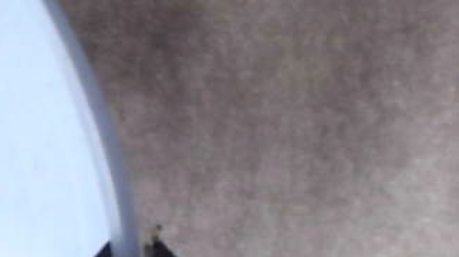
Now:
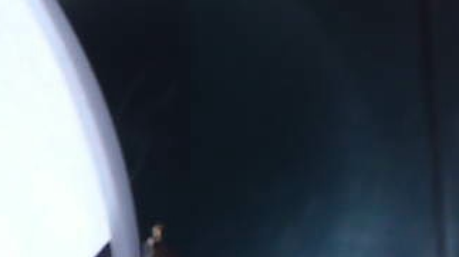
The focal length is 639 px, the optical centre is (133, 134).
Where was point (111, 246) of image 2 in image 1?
on the gripper
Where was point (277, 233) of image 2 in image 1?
out of view
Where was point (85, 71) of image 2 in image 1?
moved
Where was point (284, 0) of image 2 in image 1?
out of view
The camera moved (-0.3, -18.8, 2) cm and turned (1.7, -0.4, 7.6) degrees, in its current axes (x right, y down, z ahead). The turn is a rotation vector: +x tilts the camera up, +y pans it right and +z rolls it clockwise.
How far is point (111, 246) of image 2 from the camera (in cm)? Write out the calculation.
Match in image 1: it moves with the camera, so can't triangulate
Estimated depth ~ 12.2 cm
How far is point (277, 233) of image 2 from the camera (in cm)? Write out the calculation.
Match in image 1: out of view, so can't triangulate
Estimated depth ~ 19.2 cm
